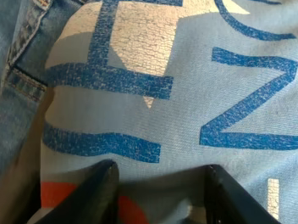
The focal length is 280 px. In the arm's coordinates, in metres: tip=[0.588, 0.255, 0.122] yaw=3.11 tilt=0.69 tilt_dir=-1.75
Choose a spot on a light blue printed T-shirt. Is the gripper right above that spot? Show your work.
Light blue printed T-shirt: at (247, 70)
Where the gripper would land: (160, 175)
Error right in the picture ≈ 0.033 m
Error up in the picture ≈ 0.038 m
Picture right, in the arm's axes = (cos(yaw), sin(yaw)) = (cos(3.11), sin(3.11)) = (-1.000, 0.032)
Picture up, in the arm's axes = (-sin(yaw), cos(yaw)) = (-0.032, -1.000)
Move = error right · picture right + error up · picture up = 0.033 · (-1.000, 0.032) + 0.038 · (-0.032, -1.000) = (-0.034, -0.037) m
Goal = tip + move = (0.588, 0.255) + (-0.034, -0.037) = (0.554, 0.218) m
Length of the move = √((-0.034)² + (-0.037)²) = 0.050 m
Lined up (within 0.02 m)? 0.050 ≥ 0.02, so no
